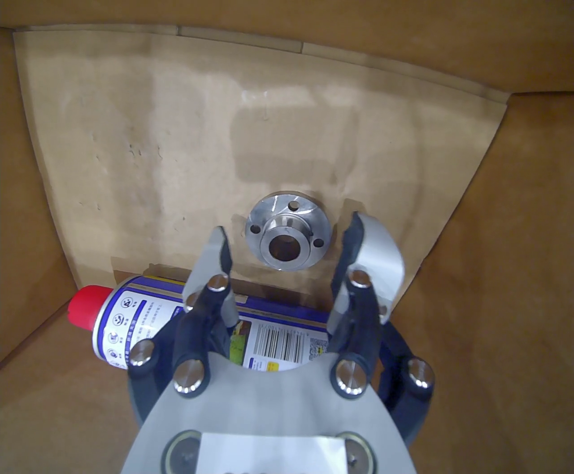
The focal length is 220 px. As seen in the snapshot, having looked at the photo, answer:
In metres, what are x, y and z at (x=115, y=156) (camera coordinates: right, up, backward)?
(-0.110, 0.046, -0.134)

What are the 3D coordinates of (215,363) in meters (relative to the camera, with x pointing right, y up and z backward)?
(-0.021, -0.041, -0.063)

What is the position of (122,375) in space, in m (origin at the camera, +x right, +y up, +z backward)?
(-0.121, -0.111, -0.150)

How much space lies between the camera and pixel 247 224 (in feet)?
0.45

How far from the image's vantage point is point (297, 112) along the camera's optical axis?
0.11m

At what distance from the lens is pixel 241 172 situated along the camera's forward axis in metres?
0.13

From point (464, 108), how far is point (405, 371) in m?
0.13

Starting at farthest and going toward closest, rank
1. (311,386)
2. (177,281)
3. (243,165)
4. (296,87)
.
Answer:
1. (177,281)
2. (243,165)
3. (296,87)
4. (311,386)

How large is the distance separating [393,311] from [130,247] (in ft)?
0.71

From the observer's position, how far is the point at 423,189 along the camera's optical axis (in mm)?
124

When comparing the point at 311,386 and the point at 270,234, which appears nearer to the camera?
the point at 311,386

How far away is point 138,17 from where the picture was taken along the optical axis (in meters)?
0.09

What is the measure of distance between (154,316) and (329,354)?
114mm

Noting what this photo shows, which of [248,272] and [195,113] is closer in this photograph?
[195,113]

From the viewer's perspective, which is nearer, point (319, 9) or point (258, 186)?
point (319, 9)

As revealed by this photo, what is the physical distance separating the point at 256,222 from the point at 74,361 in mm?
180

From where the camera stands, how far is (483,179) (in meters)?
0.11

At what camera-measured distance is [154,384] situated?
63mm

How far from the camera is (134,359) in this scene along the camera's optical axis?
68mm

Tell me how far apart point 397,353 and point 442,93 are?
0.12m

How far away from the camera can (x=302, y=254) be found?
5.24 inches

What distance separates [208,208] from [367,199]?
0.337ft

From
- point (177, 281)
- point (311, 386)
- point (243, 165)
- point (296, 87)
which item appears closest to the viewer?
point (311, 386)
